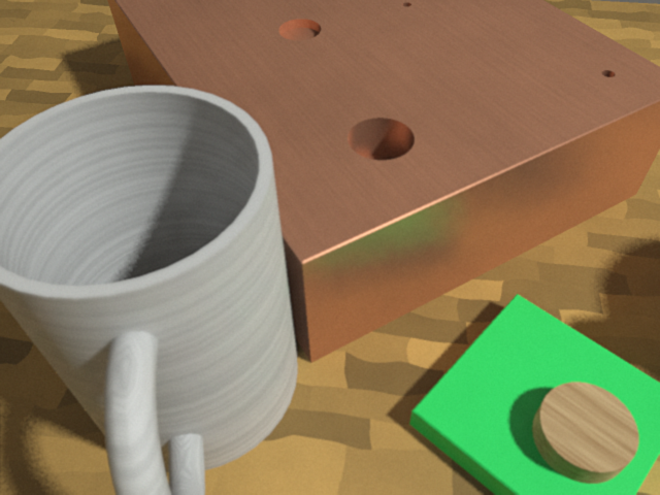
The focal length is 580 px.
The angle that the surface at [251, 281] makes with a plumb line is 0°.
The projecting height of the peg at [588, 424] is 0.4 in.
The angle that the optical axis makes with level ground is 49°.
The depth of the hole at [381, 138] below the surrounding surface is 0.7 in.
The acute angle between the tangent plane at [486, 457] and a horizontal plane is 0°.
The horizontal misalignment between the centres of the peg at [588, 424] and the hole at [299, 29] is 7.3 in.
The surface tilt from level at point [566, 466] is 89°.
